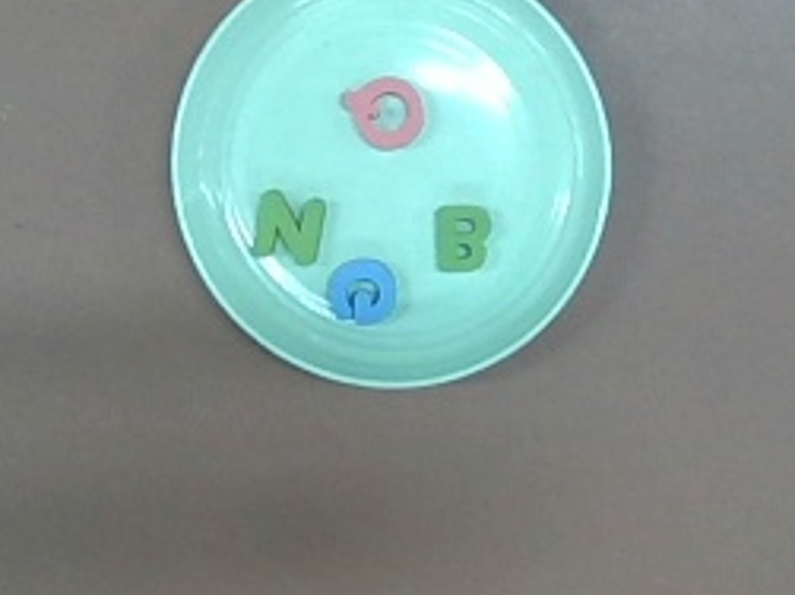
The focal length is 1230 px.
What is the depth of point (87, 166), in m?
0.58
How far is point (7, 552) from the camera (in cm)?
61.8
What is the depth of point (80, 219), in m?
0.58
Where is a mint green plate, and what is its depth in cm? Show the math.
Location: (391, 166)
Opposite edges: (172, 167), (609, 167)
Size in the image = 609 − 172 = 437 px
Real size ≈ 19.8 cm
Depth = focal length × real size / size in the image = 1230 × 19.8 / 437 = 55.7 cm
